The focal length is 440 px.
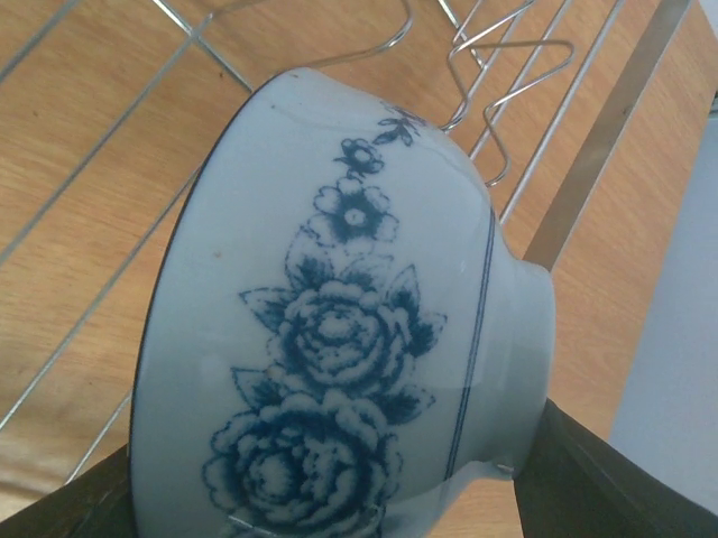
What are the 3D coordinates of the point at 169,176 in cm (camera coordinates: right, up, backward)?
(-7.9, 3.8, -18.7)

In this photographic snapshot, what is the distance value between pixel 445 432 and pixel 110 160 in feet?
0.551

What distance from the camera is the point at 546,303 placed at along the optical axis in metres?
0.084

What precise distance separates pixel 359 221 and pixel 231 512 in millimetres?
43

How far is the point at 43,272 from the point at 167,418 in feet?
0.486

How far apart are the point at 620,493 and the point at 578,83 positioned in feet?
1.123

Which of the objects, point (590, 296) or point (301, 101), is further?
point (590, 296)

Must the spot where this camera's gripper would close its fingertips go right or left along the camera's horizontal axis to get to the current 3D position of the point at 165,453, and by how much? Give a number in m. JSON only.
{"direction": "left", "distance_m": 0.025}

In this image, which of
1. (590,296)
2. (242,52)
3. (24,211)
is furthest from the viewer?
(590,296)

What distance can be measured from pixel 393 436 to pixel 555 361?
0.365 meters

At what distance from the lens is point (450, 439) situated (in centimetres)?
6.9

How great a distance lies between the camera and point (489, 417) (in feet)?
0.252

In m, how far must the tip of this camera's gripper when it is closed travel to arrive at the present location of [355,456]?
0.036

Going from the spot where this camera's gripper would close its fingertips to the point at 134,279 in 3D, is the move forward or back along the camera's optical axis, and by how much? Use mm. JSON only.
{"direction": "forward", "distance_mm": 90}

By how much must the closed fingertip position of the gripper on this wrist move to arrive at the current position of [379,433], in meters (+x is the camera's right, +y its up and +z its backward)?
(0.003, 0.011, 0.034)

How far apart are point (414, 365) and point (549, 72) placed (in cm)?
31.7

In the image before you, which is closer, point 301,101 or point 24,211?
point 301,101

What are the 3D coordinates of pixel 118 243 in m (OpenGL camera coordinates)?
(-0.098, 0.009, -0.180)

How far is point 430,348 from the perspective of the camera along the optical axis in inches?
2.57

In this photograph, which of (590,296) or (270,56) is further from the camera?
(590,296)

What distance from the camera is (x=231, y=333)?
2.24 inches

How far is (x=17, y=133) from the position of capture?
0.156 metres

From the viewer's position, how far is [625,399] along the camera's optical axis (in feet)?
1.624

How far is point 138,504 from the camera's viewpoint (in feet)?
0.199

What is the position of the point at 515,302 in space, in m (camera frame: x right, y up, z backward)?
(0.029, -0.007, -0.080)

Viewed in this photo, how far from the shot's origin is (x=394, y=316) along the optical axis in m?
0.062

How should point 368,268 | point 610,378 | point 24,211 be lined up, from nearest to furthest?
point 368,268 → point 24,211 → point 610,378
